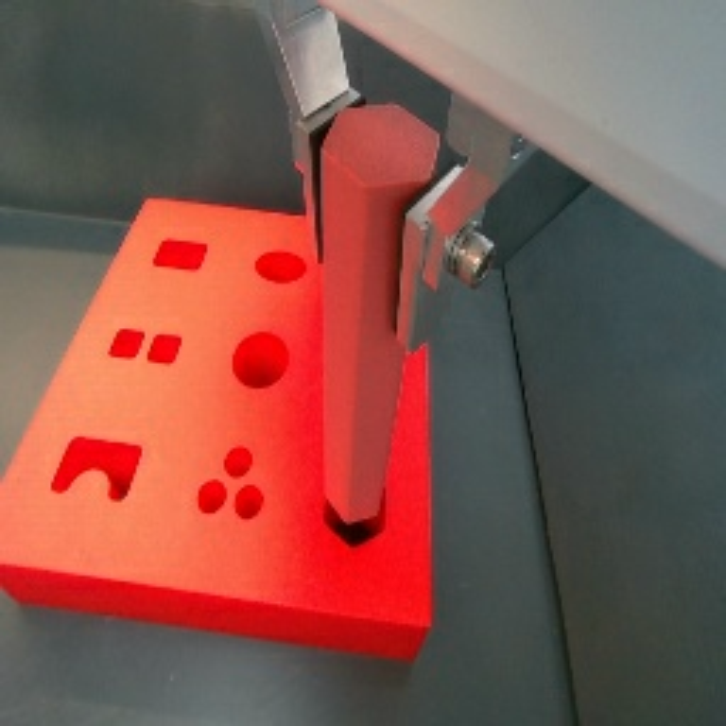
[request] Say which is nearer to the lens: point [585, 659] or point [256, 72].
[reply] Point [585, 659] is closer to the camera.
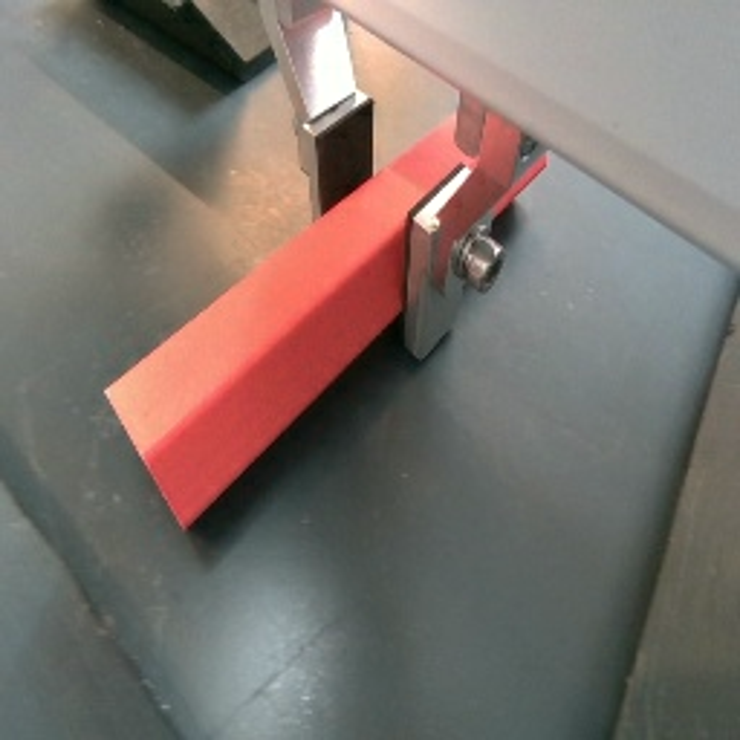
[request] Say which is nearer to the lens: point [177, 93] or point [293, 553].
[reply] Point [293, 553] is closer to the camera.
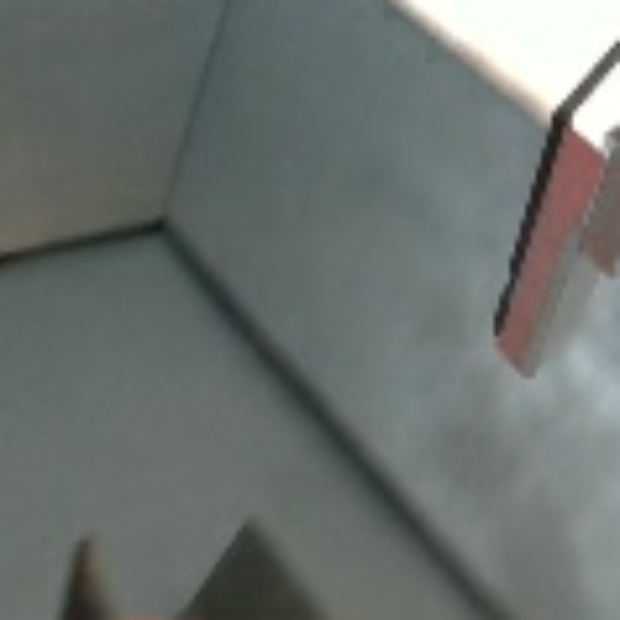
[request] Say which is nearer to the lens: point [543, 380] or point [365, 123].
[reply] Point [543, 380] is closer to the camera.
